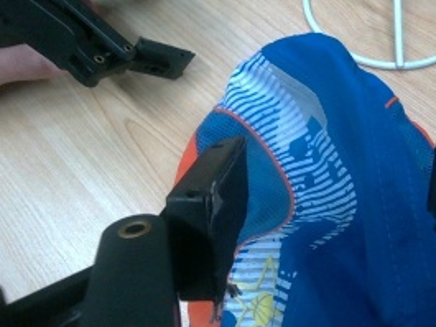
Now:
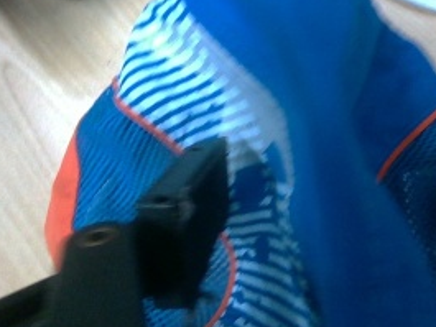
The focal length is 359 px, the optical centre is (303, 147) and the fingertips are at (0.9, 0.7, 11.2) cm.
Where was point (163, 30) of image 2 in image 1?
[248, 75]
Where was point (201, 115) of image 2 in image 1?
[269, 115]
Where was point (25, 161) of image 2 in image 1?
[140, 176]
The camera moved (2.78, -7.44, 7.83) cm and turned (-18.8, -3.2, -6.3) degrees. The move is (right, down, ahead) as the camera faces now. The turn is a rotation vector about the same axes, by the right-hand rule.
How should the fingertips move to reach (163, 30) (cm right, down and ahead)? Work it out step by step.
In image 1: (248, 75)
Lens distortion: small
Without the rotation = (248, 75) rotated by (18.8, 3.2, 6.3) degrees = (279, -66)
Shift in x = 279 - 163 = 116 px
Pixels from centre = 279 - 303 = -24 px
Depth = (focal length * move right - pixels from centre * move ahead) / shift = (359 * 2.78 - (-24) * 7.83) / 116 = (998.02 - (-187.92)) / 116 = 1185.94 / 116 = 10.2 cm
Right of the camera = (x - centre x) * depth / focal length = (163 - 303) * 10.2 / 359 = -4.0 cm
Down from the camera = (y - centre y) * depth / focal length = (30 - 147) * 10.2 / 359 = -3.3 cm
Offset = (right, down, depth) - fingertips = (-4.0, -3.3, 10.2) - (0.9, 0.7, 11.2) = (-4.9, -4.0, -1.0) cm
Would closing now pinch that exact spot? no
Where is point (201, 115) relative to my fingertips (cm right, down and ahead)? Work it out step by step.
In image 1: (269, 115)
Lens distortion: small
Without the rotation = (269, 115) rotated by (18.8, 3.2, 6.3) degrees = (298, -14)
Shift in y = -14 - 115 = -129 px
Pixels from centre = -14 - 147 = -161 px
Depth = (focal length * move down - pixels from centre * move ahead) / shift = (359 * (-7.44) - (-161) * 7.83) / (-129) = (-2670.96 - (-1260.63)) / (-129) = -1410.33 / (-129) = 10.9 cm
Right of the camera = (x - centre x) * depth / focal length = (201 - 303) * 10.9 / 359 = -3.1 cm
Down from the camera = (y - centre y) * depth / focal length = (115 - 147) * 10.9 / 359 = -1.0 cm
Offset = (right, down, depth) - fingertips = (-3.1, -1.0, 10.9) - (0.9, 0.7, 11.2) = (-4.0, -1.7, -0.3) cm
Would closing now pinch that exact spot? maybe
